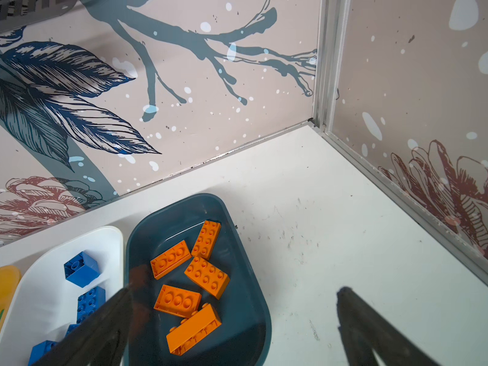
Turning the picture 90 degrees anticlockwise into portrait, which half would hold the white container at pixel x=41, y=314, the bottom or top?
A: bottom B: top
A
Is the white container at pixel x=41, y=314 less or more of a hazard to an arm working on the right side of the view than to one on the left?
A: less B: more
A
